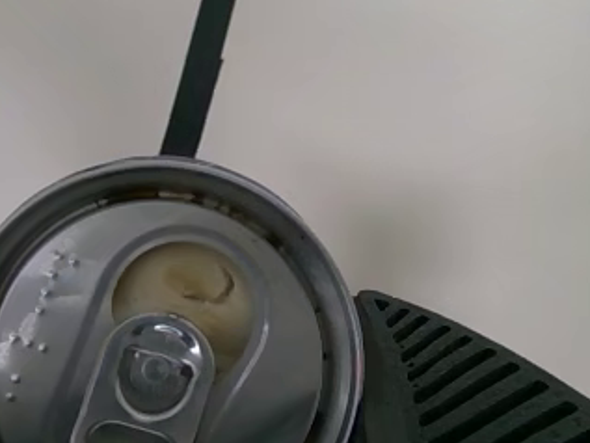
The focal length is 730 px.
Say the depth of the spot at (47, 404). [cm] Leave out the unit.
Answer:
9.0
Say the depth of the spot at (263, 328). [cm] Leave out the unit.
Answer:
9.6
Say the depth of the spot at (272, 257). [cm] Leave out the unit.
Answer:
9.8
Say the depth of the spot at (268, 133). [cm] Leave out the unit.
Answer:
40.1
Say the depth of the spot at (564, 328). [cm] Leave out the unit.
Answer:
42.0
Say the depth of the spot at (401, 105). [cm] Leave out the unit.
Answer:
42.4
